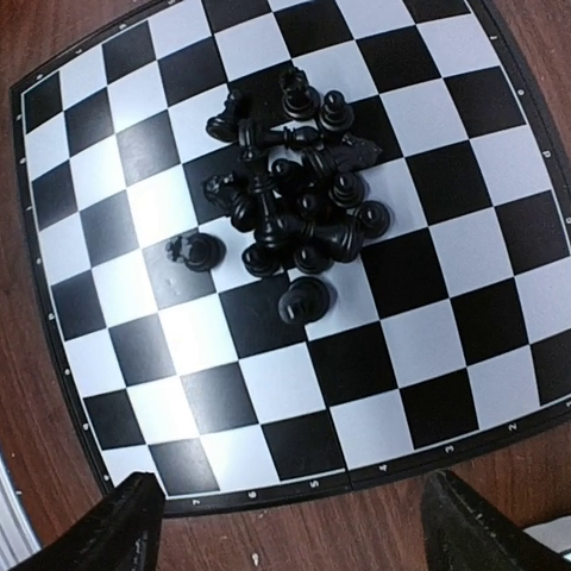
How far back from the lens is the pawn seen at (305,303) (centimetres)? 16.3 centimetres.
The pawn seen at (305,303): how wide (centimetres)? 2.3 centimetres.
